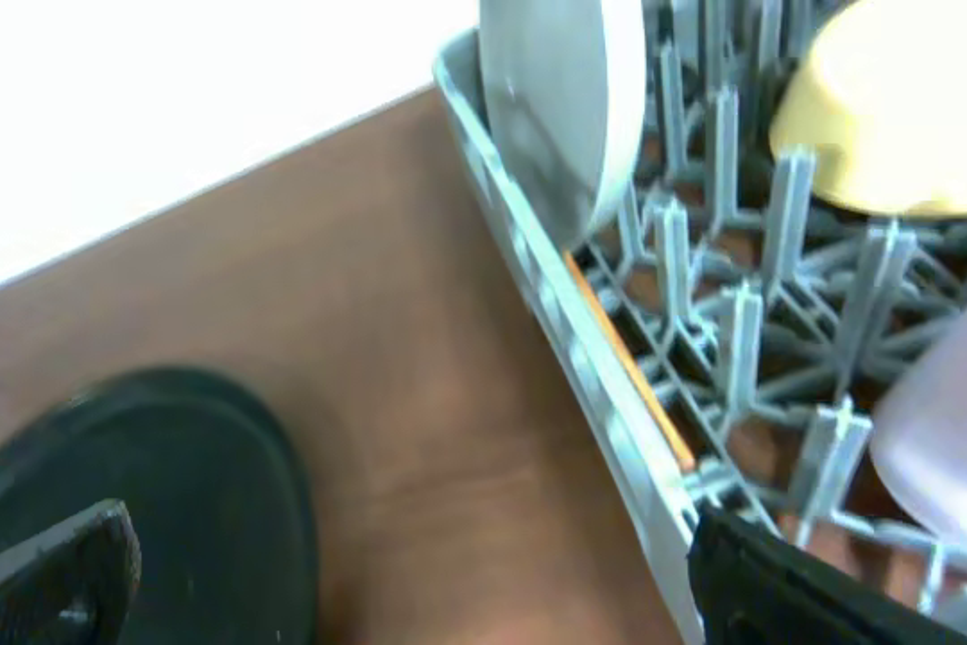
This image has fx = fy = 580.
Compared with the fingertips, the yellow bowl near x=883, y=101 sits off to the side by 19 cm right.
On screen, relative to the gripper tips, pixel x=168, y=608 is lower.
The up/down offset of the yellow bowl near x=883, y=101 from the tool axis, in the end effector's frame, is 6 cm up.
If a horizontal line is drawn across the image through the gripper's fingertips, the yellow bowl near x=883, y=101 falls above it.
